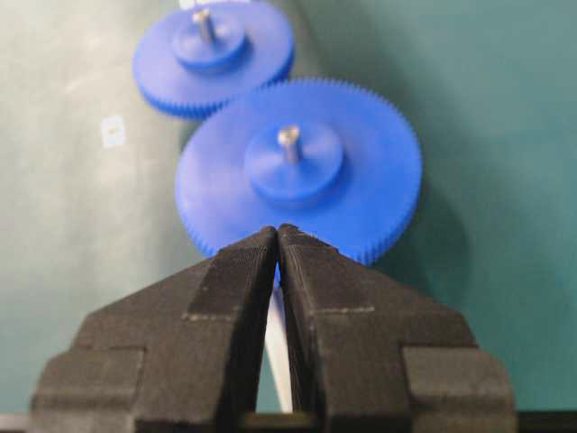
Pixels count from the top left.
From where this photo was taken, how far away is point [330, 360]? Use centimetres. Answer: 7.3 centimetres.
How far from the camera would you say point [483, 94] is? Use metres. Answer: Depth: 0.434 metres.
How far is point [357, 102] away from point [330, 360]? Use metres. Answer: They're about 0.321 metres apart.
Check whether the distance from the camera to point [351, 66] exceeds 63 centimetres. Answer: No
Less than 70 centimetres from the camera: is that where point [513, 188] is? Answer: Yes
